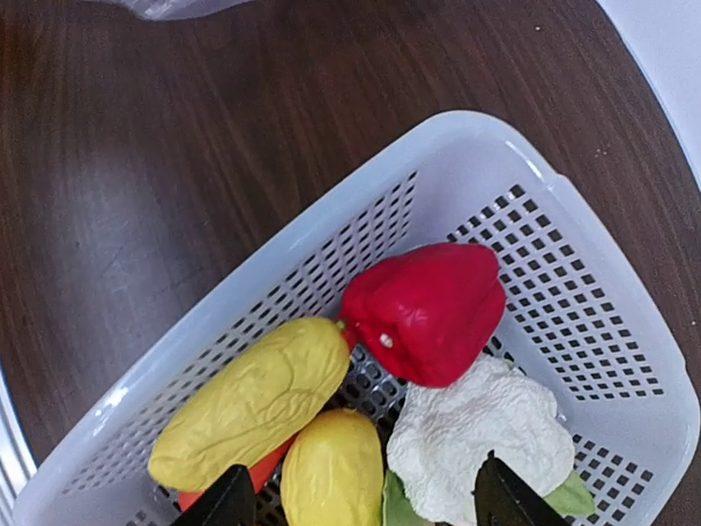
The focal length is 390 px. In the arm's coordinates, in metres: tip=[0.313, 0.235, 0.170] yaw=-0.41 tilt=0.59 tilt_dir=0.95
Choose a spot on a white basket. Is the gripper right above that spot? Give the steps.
White basket: pixel (461, 178)
Spot straight below the gripper: (334, 406)
Offset right in the picture ≈ 0.066 m
Offset up in the picture ≈ 0.119 m
Picture right, in the arm's axes = (cos(yaw), sin(yaw)) = (cos(-0.41), sin(-0.41)) = (0.917, -0.399)
Picture up, in the arm's axes = (-sin(yaw), cos(yaw)) = (0.399, 0.917)
Move = offset right × picture right + offset up × picture up = 0.066 × (0.917, -0.399) + 0.119 × (0.399, 0.917) = (0.108, 0.083) m
Target = tip + move = (0.313, 0.235) + (0.108, 0.083) = (0.421, 0.318) m
Distance to move = √(0.108² + 0.083²) = 0.136 m
Lined up (within 0.02 m)? 0.136 ≥ 0.02, so no
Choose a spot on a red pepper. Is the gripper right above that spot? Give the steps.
Red pepper: pixel (425, 310)
Spot straight below the gripper: (334, 406)
Offset right in the picture ≈ 0.040 m
Offset up in the picture ≈ 0.050 m
Picture right, in the arm's axes = (cos(yaw), sin(yaw)) = (cos(-0.41), sin(-0.41)) = (0.917, -0.399)
Picture up, in the arm's axes = (-sin(yaw), cos(yaw)) = (0.399, 0.917)
Move = offset right × picture right + offset up × picture up = 0.040 × (0.917, -0.399) + 0.050 × (0.399, 0.917) = (0.057, 0.030) m
Target = tip + move = (0.313, 0.235) + (0.057, 0.030) = (0.370, 0.265) m
Distance to move = √(0.057² + 0.030²) = 0.064 m
Lined up (within 0.02 m)? 0.064 ≥ 0.02, so no
